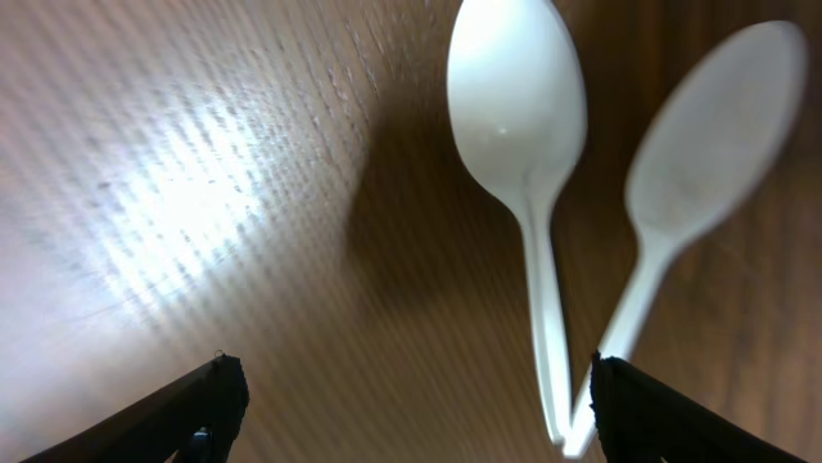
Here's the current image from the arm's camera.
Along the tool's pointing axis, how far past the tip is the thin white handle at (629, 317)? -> 49 millimetres
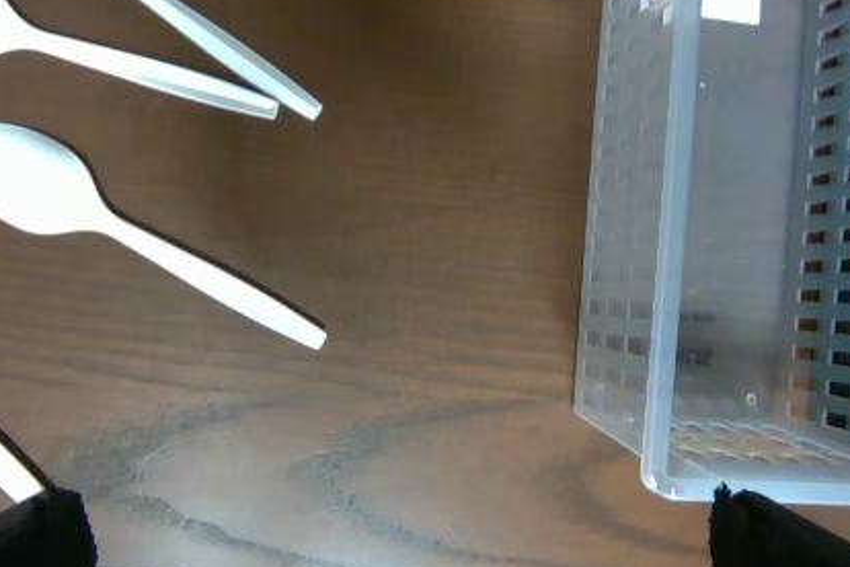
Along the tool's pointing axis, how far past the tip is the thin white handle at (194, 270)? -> 181 millimetres
